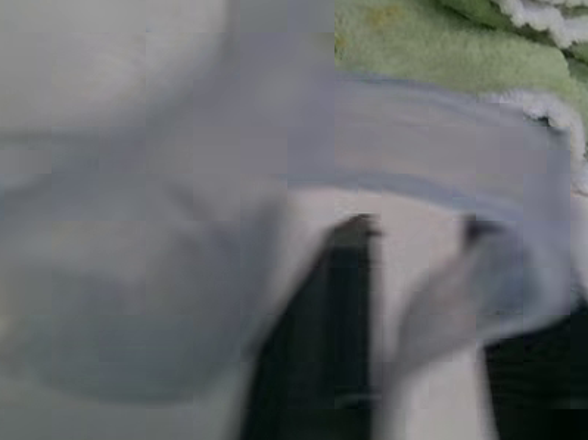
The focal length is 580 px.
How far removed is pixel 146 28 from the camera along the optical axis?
0.205 meters

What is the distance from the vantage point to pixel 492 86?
0.180 metres

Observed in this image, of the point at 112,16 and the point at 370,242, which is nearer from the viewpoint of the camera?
the point at 370,242

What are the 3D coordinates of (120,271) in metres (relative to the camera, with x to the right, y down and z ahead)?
(-0.042, 0.013, 0.146)

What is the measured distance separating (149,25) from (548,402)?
0.185 metres

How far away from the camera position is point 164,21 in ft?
0.684

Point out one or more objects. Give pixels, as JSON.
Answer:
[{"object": "clear plastic lid", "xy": [189, 259]}]

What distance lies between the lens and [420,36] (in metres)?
0.198

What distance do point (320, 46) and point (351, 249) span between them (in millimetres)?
133

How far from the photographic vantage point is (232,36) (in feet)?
0.688

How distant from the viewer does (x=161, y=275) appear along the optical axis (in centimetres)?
14.6

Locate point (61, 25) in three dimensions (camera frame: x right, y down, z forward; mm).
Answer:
(-78, -66, 198)

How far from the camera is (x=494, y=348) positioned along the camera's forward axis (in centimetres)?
7.2

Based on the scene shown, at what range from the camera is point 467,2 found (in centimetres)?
20.2

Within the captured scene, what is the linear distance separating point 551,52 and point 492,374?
168 millimetres

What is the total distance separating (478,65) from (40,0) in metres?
0.153
